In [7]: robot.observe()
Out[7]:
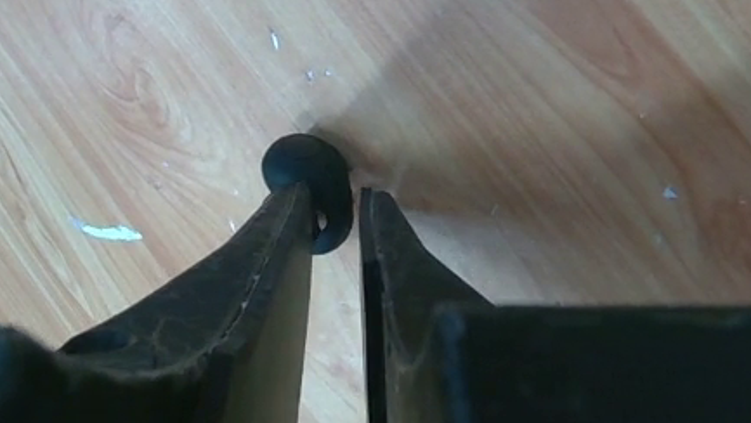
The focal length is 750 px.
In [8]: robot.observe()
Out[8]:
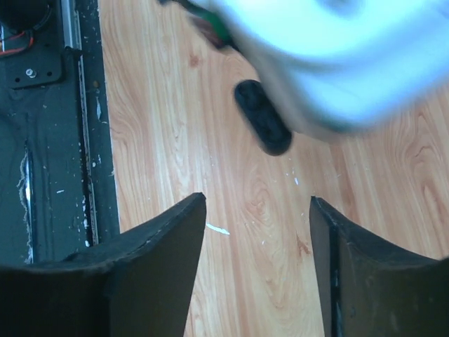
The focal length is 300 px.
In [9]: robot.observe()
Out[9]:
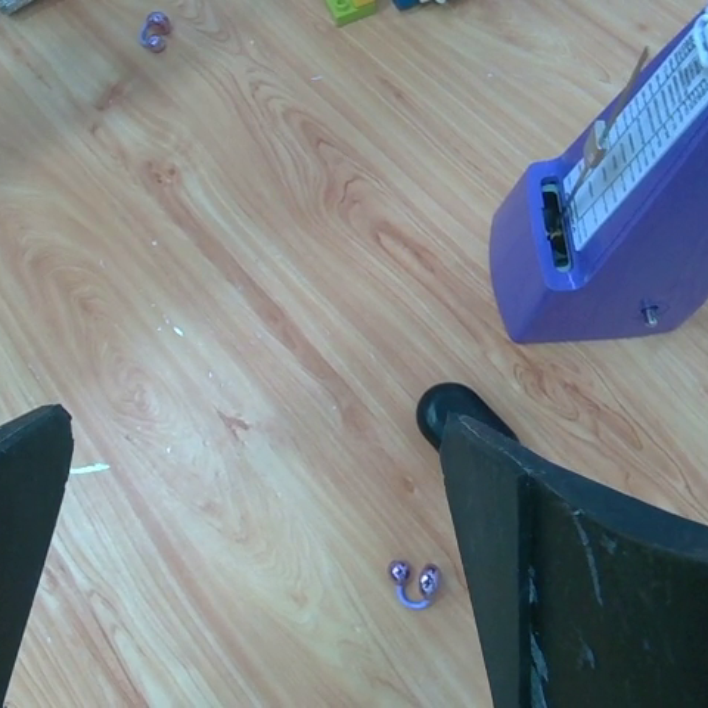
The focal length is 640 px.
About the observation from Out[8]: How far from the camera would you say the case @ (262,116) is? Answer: Around 20.7 cm
